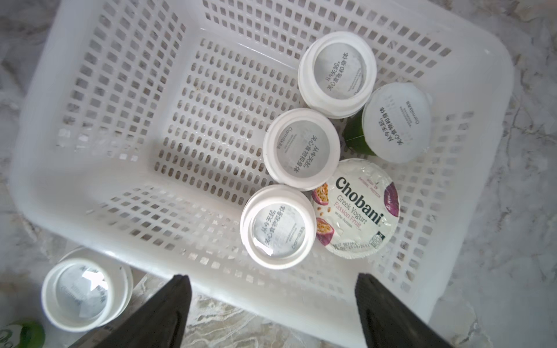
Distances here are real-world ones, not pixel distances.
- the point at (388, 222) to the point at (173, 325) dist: 0.198 meters
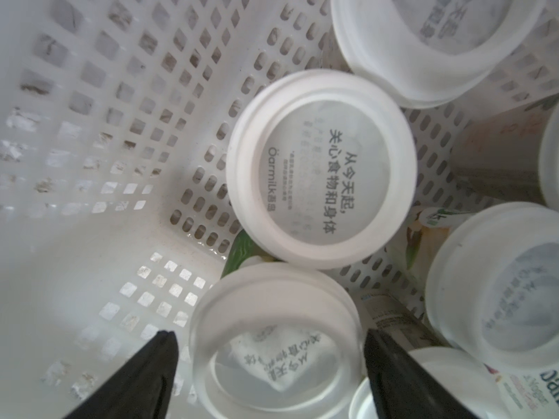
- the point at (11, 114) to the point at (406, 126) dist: 0.119 meters
